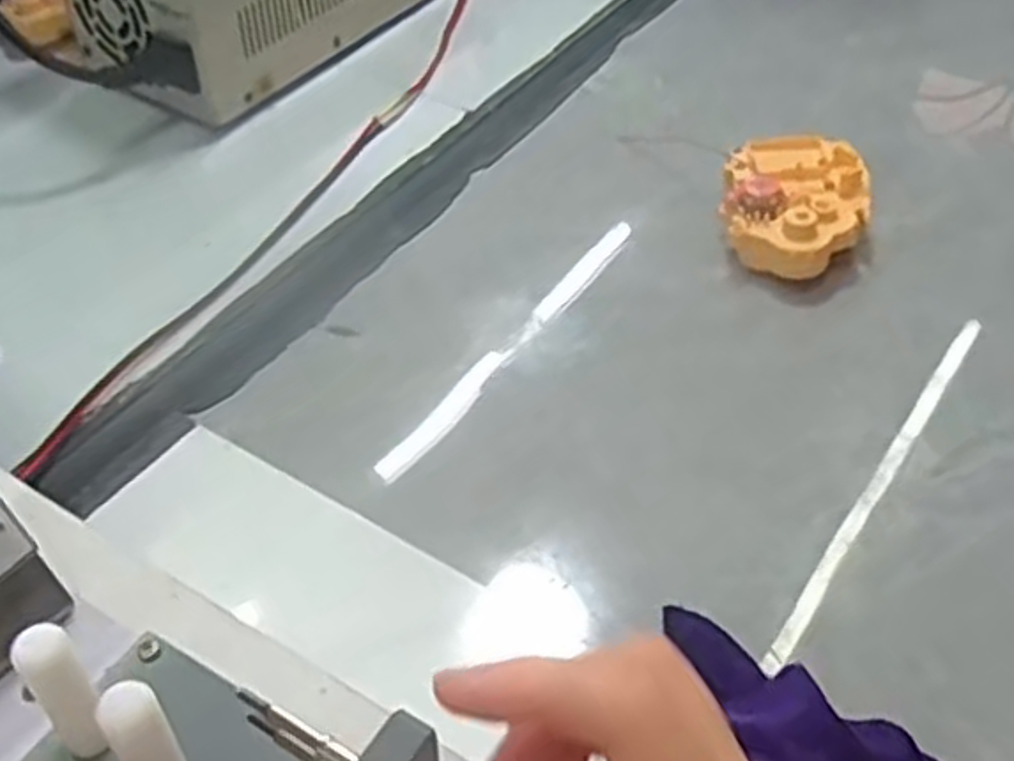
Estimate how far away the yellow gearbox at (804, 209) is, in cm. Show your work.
Endpoints: (719, 209), (871, 209)
Actual size ≈ 8.1 cm
Apparent size = 871 − 719 = 152 px
Focal length ≈ 1060 px
Distance from the camera = focal length × actual size ÷ apparent size = 1060 × 8.1 ÷ 152 = 56.5 cm
